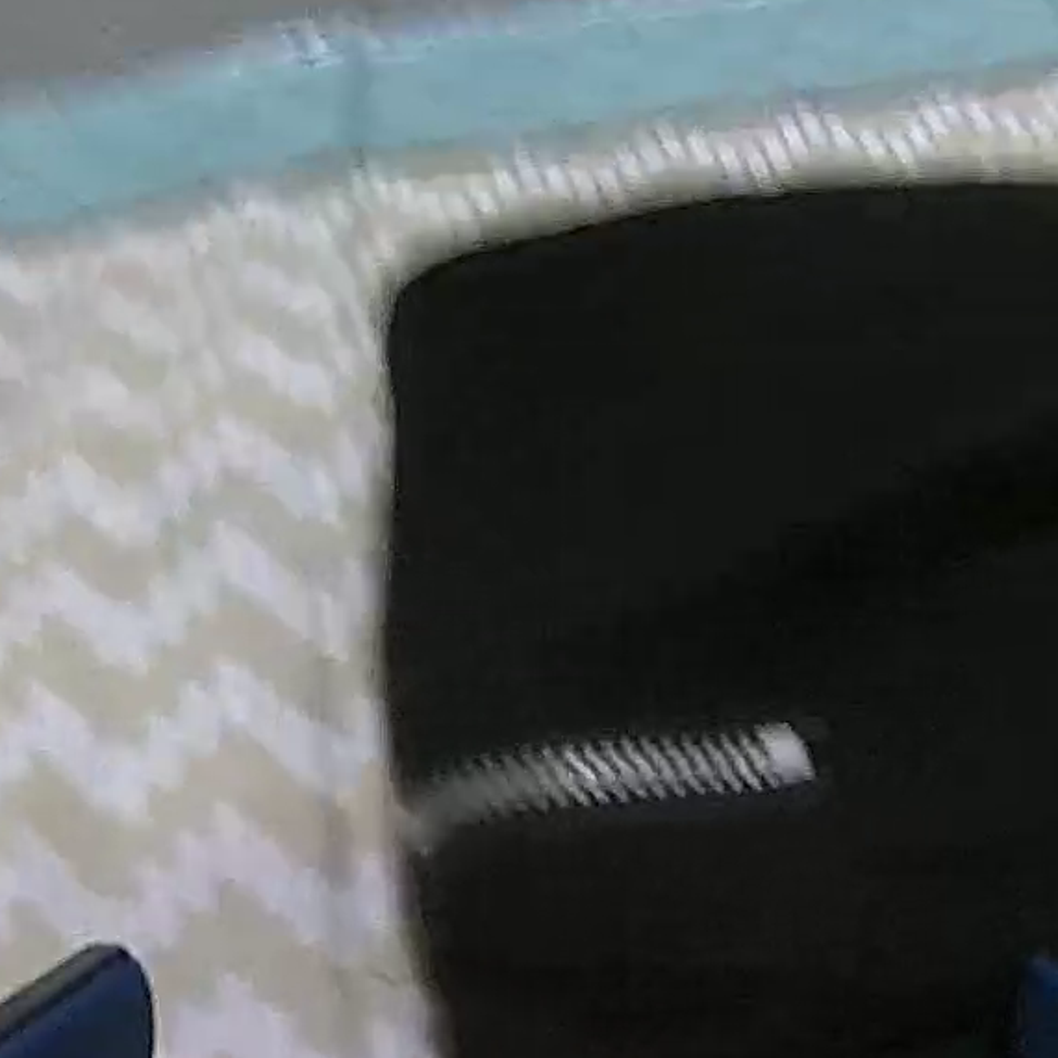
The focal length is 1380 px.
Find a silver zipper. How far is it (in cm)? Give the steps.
Pixel: (604, 773)
Endpoints: (401, 812), (808, 744)
Size in pixels = √((808 - 401)² + (812 - 744)²) = 413 px
Physical size ≈ 5.6 cm
Depth = focal length × physical size / size in pixels = 1380 × 5.6 / 413 = 18.7 cm
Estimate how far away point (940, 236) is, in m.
0.201
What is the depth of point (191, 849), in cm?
24.1
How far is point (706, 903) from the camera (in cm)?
16.7
